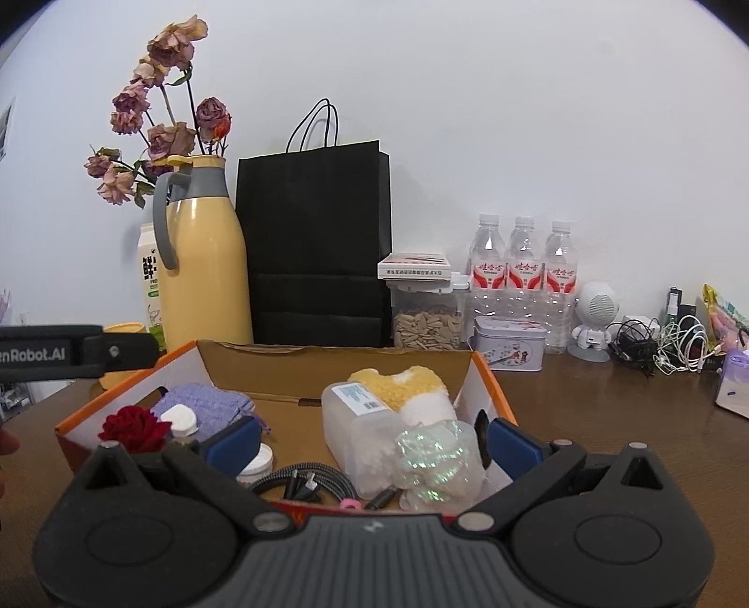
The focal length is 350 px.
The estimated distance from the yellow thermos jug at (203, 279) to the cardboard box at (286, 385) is 18.1 cm.
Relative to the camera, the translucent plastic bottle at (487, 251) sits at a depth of 53.0 cm.
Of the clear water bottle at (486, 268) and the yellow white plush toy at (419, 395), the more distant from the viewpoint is the clear water bottle.
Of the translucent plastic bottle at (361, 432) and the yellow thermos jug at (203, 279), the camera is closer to the translucent plastic bottle.
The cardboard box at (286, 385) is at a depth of 38.3 cm.
